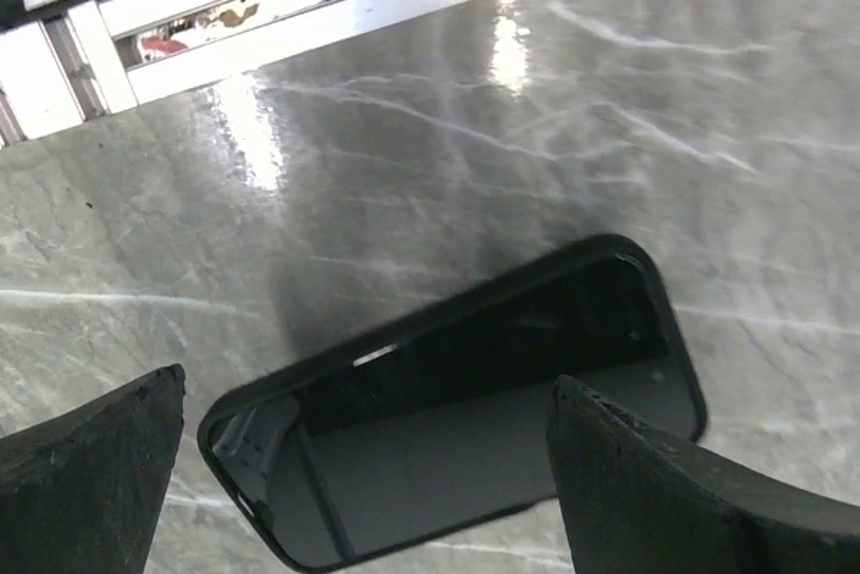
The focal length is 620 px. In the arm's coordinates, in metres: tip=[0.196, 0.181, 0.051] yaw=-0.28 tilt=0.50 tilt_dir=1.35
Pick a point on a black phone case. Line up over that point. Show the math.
Black phone case: at (457, 395)
Where the gripper would land: (374, 312)
Error right in the picture ~ 0.026 m
Error up in the picture ~ -0.026 m
Picture right, in the arm's axes = (cos(yaw), sin(yaw)) = (cos(-0.28), sin(-0.28)) = (0.961, -0.276)
Picture up, in the arm's axes = (-sin(yaw), cos(yaw)) = (0.276, 0.961)
Move = error right * picture right + error up * picture up = 0.026 * (0.961, -0.276) + (-0.026) * (0.276, 0.961) = (0.018, -0.032) m
Target = tip + move = (0.196, 0.181) + (0.018, -0.032) = (0.214, 0.149) m
Distance to move = sqrt(0.018**2 + (-0.032)**2) = 0.037 m
Lined up already (within 0.02 m)? 0.037 >= 0.02, so no
